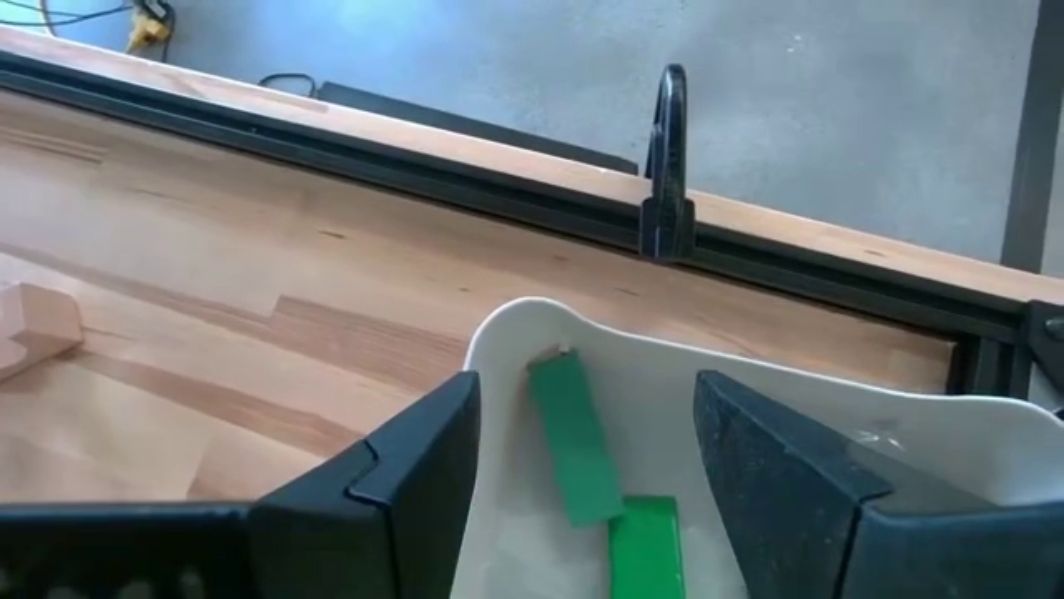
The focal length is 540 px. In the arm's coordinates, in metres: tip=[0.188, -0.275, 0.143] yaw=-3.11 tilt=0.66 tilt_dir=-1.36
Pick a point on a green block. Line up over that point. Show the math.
Green block: at (559, 390)
Going straight down, the gripper lands at: (609, 432)
Error right in the image ~ -0.022 m
Error up in the image ~ 0.018 m
Image right, in the arm's axes = (cos(yaw), sin(yaw)) = (cos(-3.11), sin(-3.11)) = (-1.000, -0.032)
Image up, in the arm's axes = (-sin(yaw), cos(yaw)) = (0.032, -1.000)
Move = error right * image right + error up * image up = -0.022 * (-1.000, -0.032) + 0.018 * (0.032, -1.000) = (0.023, -0.017) m
Target = tip + move = (0.188, -0.275) + (0.023, -0.017) = (0.211, -0.292) m
Length of the move = sqrt(0.023**2 + (-0.017)**2) = 0.029 m
Already lined up (within 0.02 m)? 0.029 >= 0.02, so no
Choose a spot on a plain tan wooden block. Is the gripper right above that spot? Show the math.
Plain tan wooden block: at (39, 310)
Going straight down, the gripper lands at: (609, 432)
Error right in the image ~ -0.296 m
Error up in the image ~ 0.060 m
Image right, in the arm's axes = (cos(yaw), sin(yaw)) = (cos(-3.11), sin(-3.11)) = (-1.000, -0.032)
Image up, in the arm's axes = (-sin(yaw), cos(yaw)) = (0.032, -1.000)
Move = error right * image right + error up * image up = -0.296 * (-1.000, -0.032) + 0.060 * (0.032, -1.000) = (0.298, -0.051) m
Target = tip + move = (0.188, -0.275) + (0.298, -0.051) = (0.486, -0.326) m
Length of the move = sqrt(0.298**2 + (-0.051)**2) = 0.302 m
Lined up (within 0.02 m)? 0.302 >= 0.02, so no
